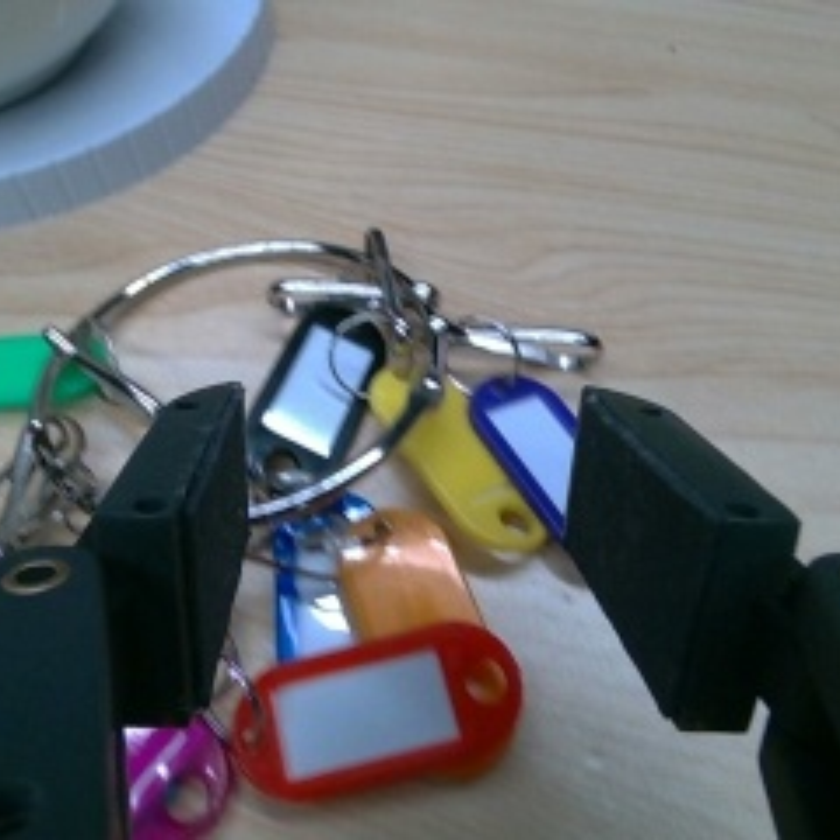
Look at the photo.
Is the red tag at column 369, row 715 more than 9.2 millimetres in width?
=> Yes.
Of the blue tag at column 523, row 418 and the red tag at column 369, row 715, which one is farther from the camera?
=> Between the red tag at column 369, row 715 and the blue tag at column 523, row 418, the greater distance from the camera belongs to the blue tag.
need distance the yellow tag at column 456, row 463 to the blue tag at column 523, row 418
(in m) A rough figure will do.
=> The estimated distance from the blue tag at column 523, row 418 to the yellow tag at column 456, row 463 is 0.02 metres.
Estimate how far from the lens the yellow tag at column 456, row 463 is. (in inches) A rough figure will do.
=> Seen from the camera, the yellow tag at column 456, row 463 lies at a depth of 6 inches.
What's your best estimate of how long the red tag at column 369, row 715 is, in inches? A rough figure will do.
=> Taking its longest dimension, the red tag at column 369, row 715 measures about 2 inches.
